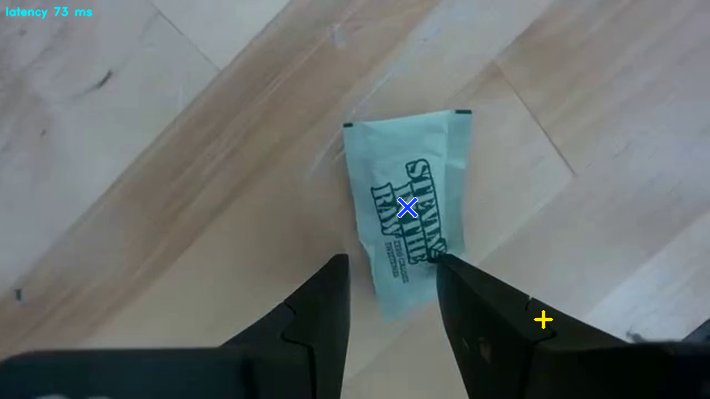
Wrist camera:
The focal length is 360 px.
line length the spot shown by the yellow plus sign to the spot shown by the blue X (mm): 47
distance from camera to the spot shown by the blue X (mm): 104
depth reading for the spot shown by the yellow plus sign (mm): 65
